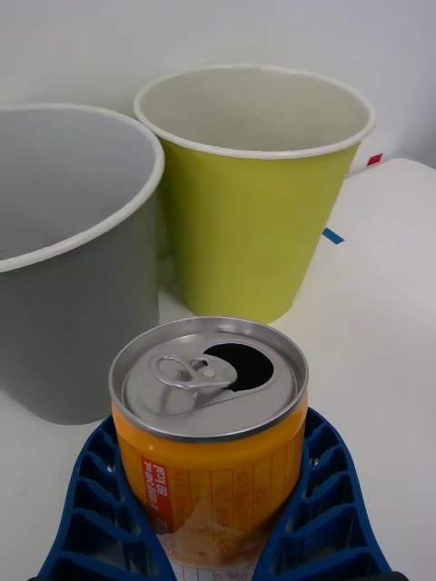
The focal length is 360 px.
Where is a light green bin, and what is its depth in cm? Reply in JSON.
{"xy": [258, 186], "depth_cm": 26.3}
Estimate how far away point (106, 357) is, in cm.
27.8
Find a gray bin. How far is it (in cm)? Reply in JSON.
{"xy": [73, 264], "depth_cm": 18.9}
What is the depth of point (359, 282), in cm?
48.1
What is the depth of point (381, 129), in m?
0.64
